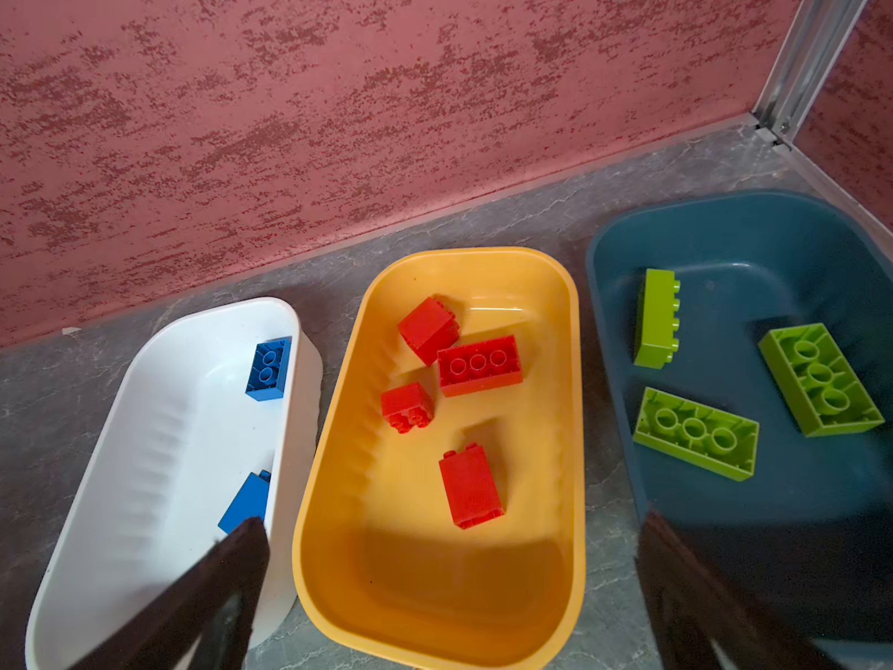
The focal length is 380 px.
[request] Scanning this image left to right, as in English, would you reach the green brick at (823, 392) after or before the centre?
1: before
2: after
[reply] 2
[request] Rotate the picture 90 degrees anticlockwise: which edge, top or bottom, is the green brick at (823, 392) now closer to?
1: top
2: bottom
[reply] 1
